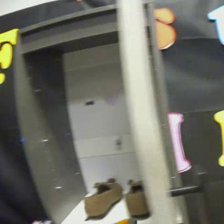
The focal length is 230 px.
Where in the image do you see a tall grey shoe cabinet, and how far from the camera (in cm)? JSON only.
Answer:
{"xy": [44, 127], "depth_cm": 69.4}

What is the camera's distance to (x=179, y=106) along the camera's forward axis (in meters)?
1.036

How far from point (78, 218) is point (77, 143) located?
31.5 cm

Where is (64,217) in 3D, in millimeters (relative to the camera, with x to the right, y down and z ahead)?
(-171, 360, 649)

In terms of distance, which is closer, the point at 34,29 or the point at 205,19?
the point at 34,29

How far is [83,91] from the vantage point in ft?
2.822

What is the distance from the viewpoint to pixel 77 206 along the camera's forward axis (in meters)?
0.742

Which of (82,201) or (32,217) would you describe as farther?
(32,217)

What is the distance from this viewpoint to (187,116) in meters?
1.032

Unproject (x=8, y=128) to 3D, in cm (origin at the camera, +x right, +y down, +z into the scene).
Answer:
(-54.1, 8.3, 112.2)

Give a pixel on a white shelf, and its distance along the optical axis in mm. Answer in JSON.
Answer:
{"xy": [80, 223], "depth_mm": 623}

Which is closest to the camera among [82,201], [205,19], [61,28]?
[61,28]

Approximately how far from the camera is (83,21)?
0.559m

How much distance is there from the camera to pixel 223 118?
3.295 feet

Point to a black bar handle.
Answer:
(197, 212)

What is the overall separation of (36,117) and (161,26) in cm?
75.2

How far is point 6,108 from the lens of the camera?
3.703 ft

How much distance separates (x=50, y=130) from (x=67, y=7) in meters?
0.786

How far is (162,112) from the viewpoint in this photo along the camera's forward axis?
19.53 inches

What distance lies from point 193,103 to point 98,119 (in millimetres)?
461
